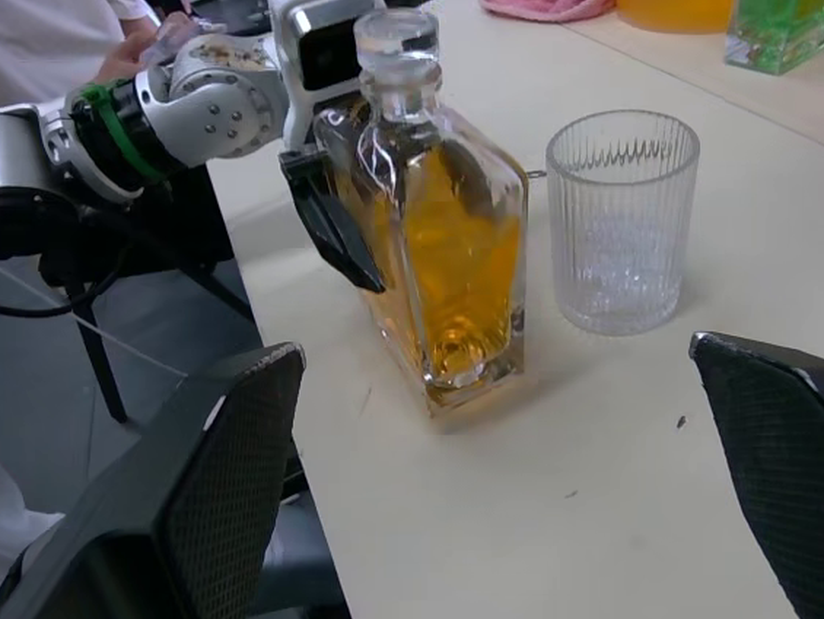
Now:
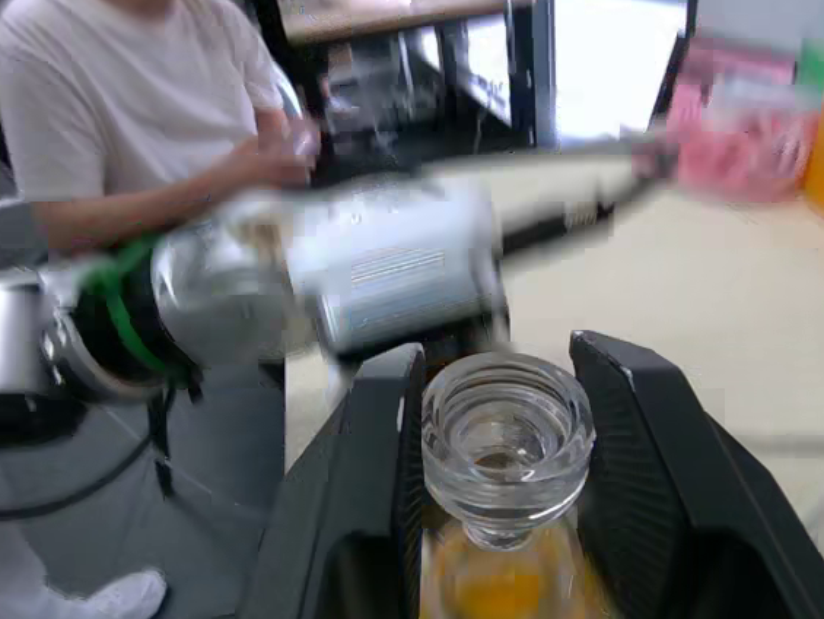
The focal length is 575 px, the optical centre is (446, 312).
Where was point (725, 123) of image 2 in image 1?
out of view
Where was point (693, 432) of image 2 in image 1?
on the gripper
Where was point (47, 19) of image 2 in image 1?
out of view
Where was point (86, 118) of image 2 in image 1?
out of view
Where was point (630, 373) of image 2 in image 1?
on the gripper
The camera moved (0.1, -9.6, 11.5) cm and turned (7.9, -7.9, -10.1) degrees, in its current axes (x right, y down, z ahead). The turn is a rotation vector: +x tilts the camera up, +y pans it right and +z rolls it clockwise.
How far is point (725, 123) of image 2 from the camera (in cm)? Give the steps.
In image 1: out of view, so can't triangulate
Depth by eye ~ 54.8 cm
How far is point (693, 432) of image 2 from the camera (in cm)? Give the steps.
In image 1: it moves with the camera, so can't triangulate
Depth by eye ~ 6.6 cm
